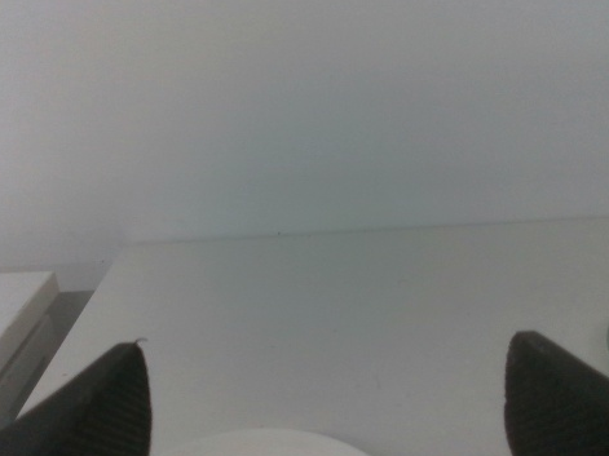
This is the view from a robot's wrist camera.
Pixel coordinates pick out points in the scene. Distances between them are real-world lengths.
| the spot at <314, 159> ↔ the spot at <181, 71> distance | 0.160 m |
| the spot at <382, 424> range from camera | 0.379 m |
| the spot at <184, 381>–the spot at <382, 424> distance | 0.149 m |
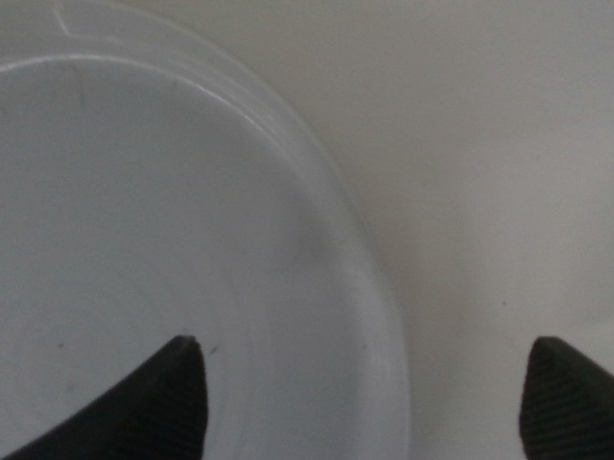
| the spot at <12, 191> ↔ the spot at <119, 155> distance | 0.037 m |
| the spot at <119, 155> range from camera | 0.169 m |
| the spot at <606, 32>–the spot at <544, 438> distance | 0.099 m |
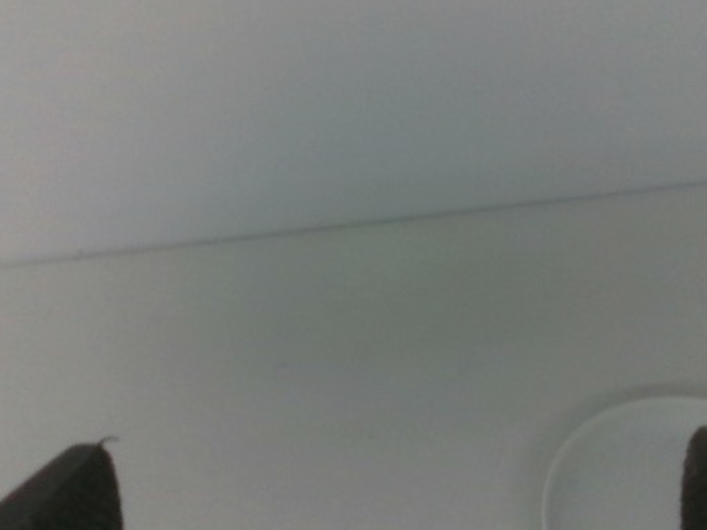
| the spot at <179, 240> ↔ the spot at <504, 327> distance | 0.231 m |
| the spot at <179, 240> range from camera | 0.640 m |
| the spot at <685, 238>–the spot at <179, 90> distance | 0.368 m |
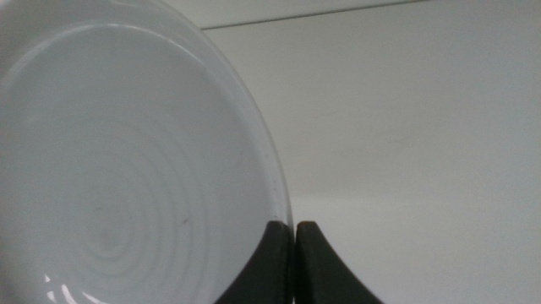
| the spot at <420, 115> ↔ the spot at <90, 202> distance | 0.195 m |
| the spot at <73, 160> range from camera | 0.152 m |
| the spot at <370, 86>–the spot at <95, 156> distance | 0.175 m |
